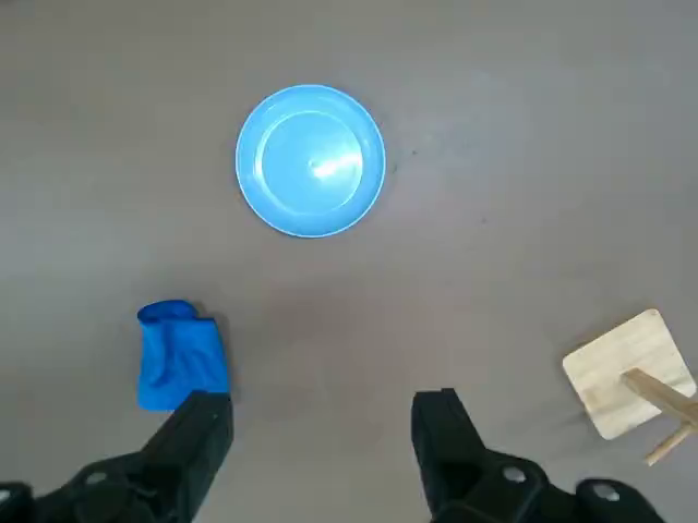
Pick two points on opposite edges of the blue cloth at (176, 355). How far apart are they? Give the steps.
Actual size ≈ 11.0 cm
Edge pixels: (142, 355), (224, 355)
Size in the image = 224 − 142 = 82 px
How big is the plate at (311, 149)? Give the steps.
Actual size ≈ 19.7 cm
Edge pixels: (310, 85), (310, 236)
Size in the image = 236 − 85 = 151 px
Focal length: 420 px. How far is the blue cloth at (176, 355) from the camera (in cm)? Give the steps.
Depth = focal length × actual size / size in the image = 420 × 11.0 / 82 = 56.3 cm
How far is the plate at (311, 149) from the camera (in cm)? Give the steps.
Depth = focal length × actual size / size in the image = 420 × 19.7 / 151 = 54.8 cm
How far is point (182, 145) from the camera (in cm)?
57.1
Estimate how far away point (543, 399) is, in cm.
64.2
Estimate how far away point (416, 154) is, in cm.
57.9
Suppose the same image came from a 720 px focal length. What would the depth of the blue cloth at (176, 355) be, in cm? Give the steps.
Depth = focal length × actual size / size in the image = 720 × 11.0 / 82 = 96.6 cm
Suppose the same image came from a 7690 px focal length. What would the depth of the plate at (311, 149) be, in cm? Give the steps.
Depth = focal length × actual size / size in the image = 7690 × 19.7 / 151 = 1003.3 cm
